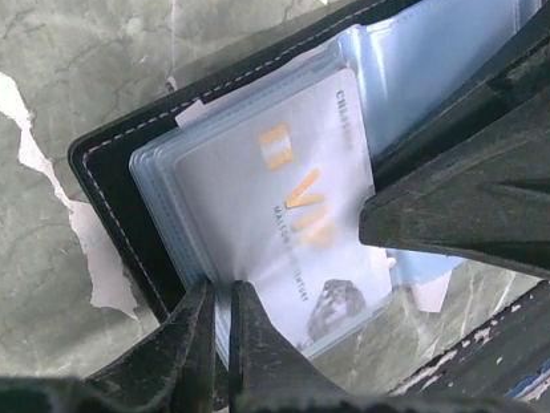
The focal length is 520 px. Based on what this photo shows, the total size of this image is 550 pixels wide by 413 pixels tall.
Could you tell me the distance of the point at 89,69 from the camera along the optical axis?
0.389 feet

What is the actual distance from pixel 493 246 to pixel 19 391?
0.136 meters

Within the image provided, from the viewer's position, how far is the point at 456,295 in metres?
0.223

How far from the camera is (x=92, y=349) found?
14.4 centimetres

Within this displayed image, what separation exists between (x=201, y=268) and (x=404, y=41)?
84 mm

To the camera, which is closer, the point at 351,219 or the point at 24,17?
the point at 24,17

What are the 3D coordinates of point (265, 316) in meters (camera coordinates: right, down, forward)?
(-0.002, 0.025, 0.119)

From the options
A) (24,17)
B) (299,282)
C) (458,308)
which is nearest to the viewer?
(24,17)

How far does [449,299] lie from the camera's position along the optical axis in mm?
221

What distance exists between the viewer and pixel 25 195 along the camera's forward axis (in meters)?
0.121

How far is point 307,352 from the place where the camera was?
0.171 metres

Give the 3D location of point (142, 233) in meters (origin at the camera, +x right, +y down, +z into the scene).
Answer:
(-0.034, 0.007, 0.134)

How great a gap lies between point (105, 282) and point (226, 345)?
0.138 feet

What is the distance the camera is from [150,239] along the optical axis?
0.444 feet

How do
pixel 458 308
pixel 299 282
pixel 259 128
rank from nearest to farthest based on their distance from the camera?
pixel 259 128, pixel 299 282, pixel 458 308

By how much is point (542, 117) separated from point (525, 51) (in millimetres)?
26

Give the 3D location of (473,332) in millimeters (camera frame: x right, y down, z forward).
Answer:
(91, 58, 240)

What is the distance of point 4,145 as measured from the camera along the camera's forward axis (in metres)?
0.115

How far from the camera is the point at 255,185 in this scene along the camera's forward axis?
0.135 m

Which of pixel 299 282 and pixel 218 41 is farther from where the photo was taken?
pixel 299 282

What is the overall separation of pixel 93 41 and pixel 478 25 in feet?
0.362

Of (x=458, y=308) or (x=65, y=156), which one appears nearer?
(x=65, y=156)

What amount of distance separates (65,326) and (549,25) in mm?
147
